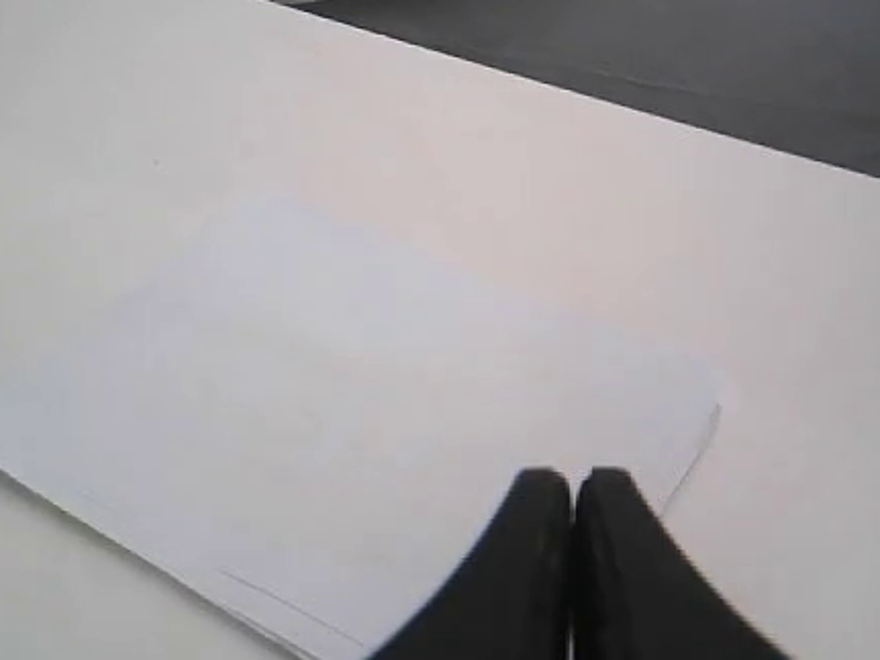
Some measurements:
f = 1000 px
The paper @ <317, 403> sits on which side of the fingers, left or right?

Left.

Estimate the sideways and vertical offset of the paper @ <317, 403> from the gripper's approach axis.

0.115 meters left; 0.139 meters down.

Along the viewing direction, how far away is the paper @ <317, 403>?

0.490 meters.

